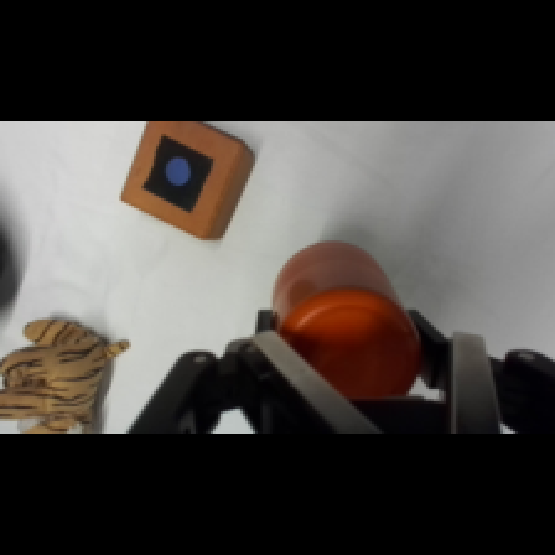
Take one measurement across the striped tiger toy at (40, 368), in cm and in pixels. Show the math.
Physical span: about 8.6 cm
Edge pixels: (9, 354), (96, 396)
Span in the image = sqrt((96 - 9)^2 + (396 - 354)^2) = 97 px
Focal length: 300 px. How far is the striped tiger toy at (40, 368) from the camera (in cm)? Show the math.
Distance from the camera = focal length * physical span / span in the image = 300 * 8.6 / 97 = 26.6 cm
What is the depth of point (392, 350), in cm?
12.2
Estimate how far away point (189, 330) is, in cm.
30.6
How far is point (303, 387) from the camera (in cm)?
8.3
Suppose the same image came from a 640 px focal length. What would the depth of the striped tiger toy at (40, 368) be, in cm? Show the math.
Distance from the camera = focal length * physical span / span in the image = 640 * 8.6 / 97 = 56.7 cm
